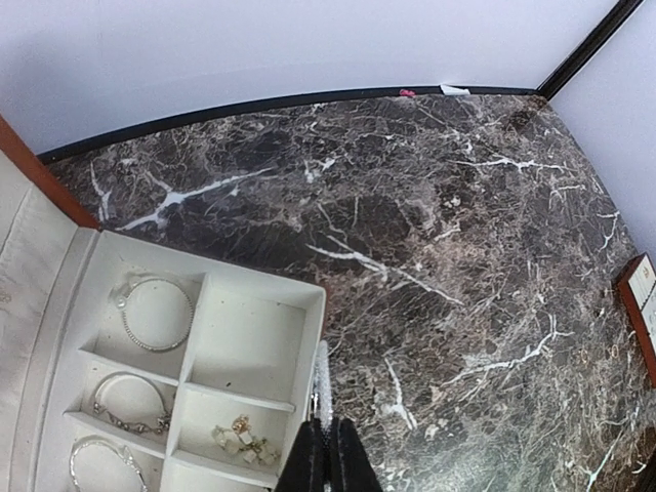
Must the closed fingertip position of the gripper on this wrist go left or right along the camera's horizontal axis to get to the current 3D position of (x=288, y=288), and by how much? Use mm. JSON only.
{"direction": "left", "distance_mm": 24}

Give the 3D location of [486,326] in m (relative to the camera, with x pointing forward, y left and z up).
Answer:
(0.336, -0.176, -0.083)

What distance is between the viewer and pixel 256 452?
232 millimetres

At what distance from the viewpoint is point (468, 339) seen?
325mm

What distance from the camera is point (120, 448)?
0.673 feet

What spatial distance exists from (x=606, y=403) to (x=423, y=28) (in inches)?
22.26

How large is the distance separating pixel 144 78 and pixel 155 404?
0.29 m

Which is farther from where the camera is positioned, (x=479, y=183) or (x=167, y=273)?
(x=479, y=183)

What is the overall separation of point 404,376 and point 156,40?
379 mm

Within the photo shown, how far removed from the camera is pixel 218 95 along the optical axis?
14.19 inches

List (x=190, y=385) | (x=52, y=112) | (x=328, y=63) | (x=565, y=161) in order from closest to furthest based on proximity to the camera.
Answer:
1. (x=190, y=385)
2. (x=52, y=112)
3. (x=328, y=63)
4. (x=565, y=161)

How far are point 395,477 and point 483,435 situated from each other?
0.337 feet

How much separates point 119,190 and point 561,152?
0.69 m

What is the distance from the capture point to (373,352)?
29.6cm

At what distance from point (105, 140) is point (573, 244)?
62.9 cm

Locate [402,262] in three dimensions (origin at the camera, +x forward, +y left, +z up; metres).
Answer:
(0.339, -0.081, -0.015)

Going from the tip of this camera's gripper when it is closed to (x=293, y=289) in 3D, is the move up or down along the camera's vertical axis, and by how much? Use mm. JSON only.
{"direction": "up", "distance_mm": 24}

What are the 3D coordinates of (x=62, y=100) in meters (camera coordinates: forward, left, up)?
(0.256, 0.248, 0.141)

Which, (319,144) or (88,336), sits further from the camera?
(319,144)

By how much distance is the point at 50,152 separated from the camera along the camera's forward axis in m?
0.29

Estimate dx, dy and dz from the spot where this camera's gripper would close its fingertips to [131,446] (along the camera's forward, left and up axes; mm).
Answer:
(93, 128, -79)

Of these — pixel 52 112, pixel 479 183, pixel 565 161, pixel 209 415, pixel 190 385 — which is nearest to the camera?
pixel 190 385

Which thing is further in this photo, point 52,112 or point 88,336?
point 52,112

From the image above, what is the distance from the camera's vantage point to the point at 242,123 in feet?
1.17

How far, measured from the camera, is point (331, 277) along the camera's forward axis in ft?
1.03

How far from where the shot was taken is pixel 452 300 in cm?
33.8

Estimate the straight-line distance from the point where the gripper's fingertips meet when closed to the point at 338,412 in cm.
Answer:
19.3
